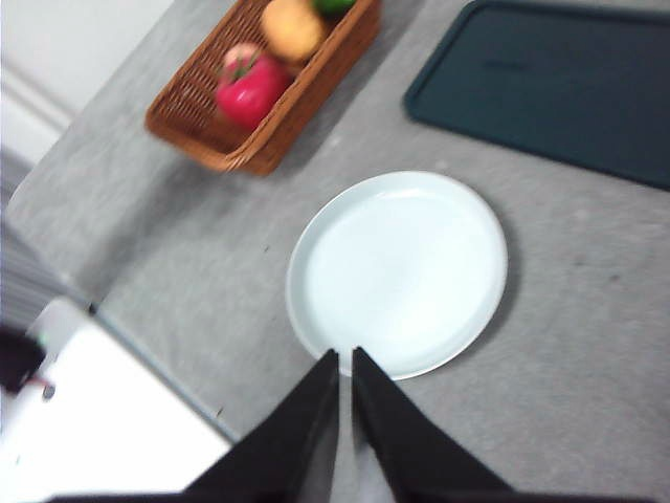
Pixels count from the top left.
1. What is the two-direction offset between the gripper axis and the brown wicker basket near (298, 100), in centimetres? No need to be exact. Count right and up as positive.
-5, 4
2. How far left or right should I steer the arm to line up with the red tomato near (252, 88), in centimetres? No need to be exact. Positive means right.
-9
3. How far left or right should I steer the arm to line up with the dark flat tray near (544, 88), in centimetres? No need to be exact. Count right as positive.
18
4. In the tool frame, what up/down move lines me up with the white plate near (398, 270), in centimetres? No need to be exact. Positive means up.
-9
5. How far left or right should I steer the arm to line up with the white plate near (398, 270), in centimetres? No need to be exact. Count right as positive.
5
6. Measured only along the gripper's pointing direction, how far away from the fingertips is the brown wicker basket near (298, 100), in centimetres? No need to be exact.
40
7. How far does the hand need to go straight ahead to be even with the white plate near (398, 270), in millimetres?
259
